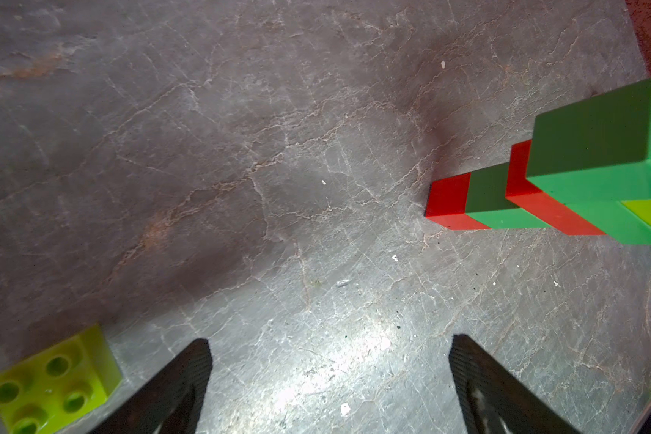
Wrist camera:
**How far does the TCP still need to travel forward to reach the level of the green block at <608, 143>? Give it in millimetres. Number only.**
31

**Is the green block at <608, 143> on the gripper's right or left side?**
right

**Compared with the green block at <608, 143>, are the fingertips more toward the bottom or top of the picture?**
bottom

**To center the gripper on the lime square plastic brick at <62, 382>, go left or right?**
left

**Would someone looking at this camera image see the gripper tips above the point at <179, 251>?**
no

